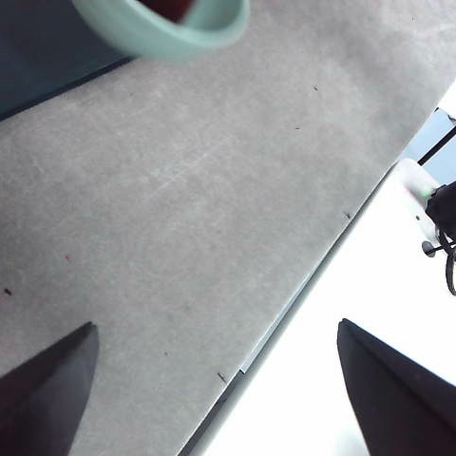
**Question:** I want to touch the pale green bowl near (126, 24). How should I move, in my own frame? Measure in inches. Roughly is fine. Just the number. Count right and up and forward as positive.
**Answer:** (-2, +4, +5)

